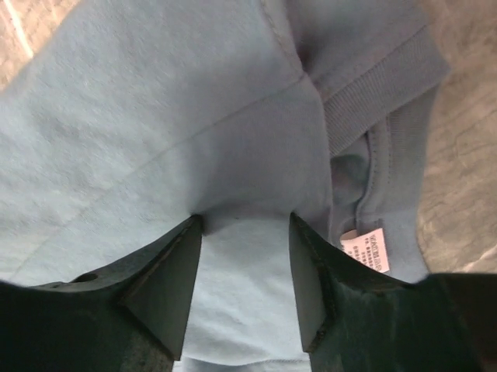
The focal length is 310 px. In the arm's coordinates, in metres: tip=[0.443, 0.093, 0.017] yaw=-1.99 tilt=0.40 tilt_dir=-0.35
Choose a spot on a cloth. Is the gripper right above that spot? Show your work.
Cloth: at (242, 114)
Going straight down, the gripper lands at: (244, 222)
Gap right in the image ≈ 0.001 m
Gap up in the image ≈ 0.055 m
Image right, in the arm's axes = (cos(yaw), sin(yaw)) = (cos(-1.99), sin(-1.99)) = (-0.407, -0.913)
Image up, in the arm's axes = (-sin(yaw), cos(yaw)) = (0.913, -0.407)
Move = gap right × image right + gap up × image up = 0.001 × (-0.407, -0.913) + 0.055 × (0.913, -0.407) = (0.050, -0.023) m
Goal = tip + move = (0.443, 0.093) + (0.050, -0.023) = (0.493, 0.070) m
Length of the move = √(0.050² + (-0.023)²) = 0.055 m
Lined up (within 0.02 m)? 0.055 ≥ 0.02, so no
